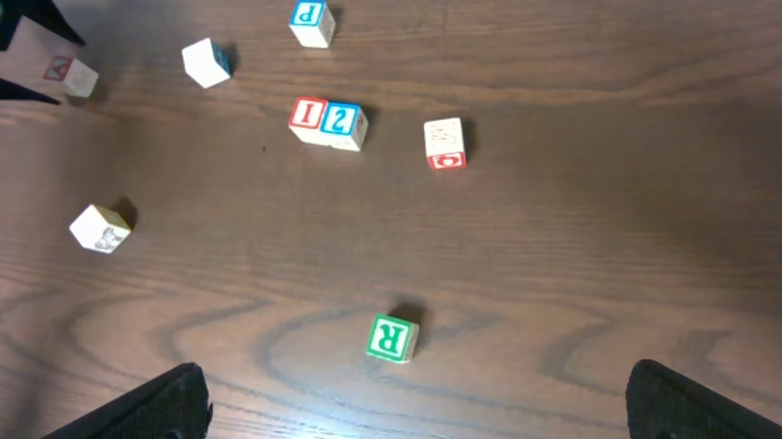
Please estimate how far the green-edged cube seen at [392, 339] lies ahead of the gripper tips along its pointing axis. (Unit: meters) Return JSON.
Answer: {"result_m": 0.182}
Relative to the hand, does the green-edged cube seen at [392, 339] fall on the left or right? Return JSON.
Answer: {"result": "left"}
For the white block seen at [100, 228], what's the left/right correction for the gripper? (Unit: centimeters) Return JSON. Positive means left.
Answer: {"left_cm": 28.5}
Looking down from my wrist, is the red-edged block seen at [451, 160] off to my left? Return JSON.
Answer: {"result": false}
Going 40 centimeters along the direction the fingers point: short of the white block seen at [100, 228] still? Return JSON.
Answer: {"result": false}
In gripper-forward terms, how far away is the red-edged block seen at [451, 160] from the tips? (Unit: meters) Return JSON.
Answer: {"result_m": 0.274}
